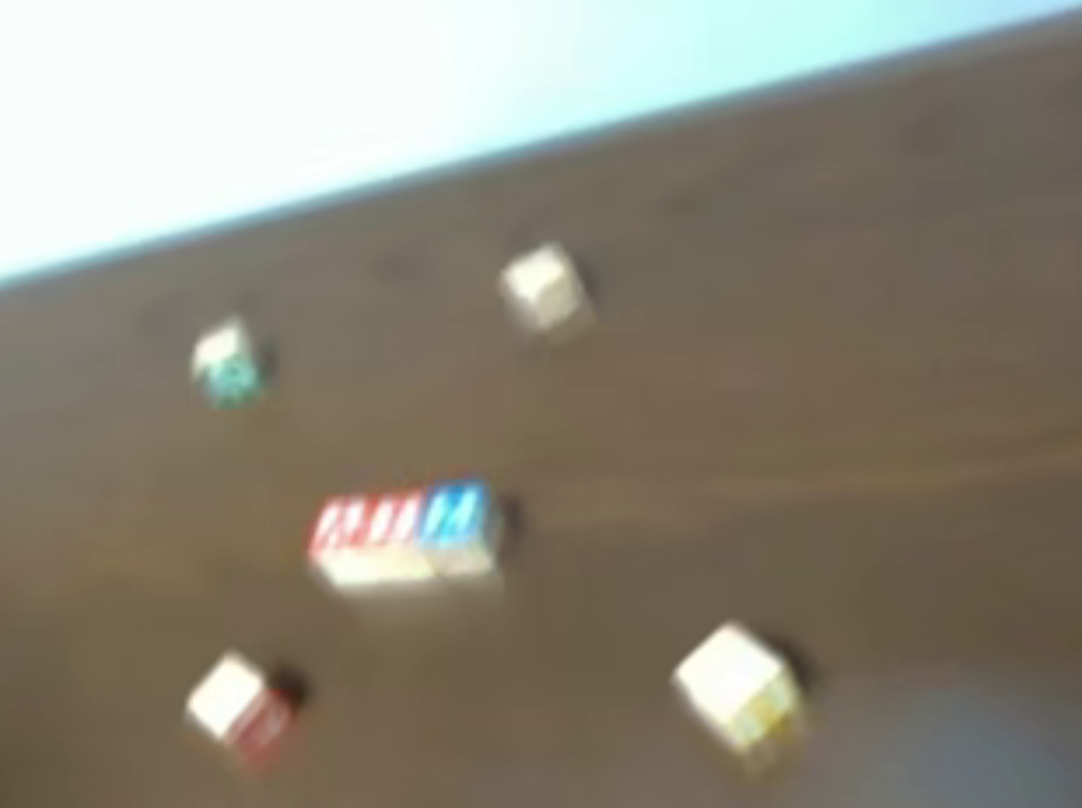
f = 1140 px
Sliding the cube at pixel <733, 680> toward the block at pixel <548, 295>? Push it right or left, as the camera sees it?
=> left
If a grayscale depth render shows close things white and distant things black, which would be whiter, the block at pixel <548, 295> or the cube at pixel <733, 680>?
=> the cube
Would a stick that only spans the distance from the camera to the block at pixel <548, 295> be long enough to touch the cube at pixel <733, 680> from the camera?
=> yes
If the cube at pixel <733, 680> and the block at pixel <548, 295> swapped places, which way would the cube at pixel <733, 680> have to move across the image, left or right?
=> left
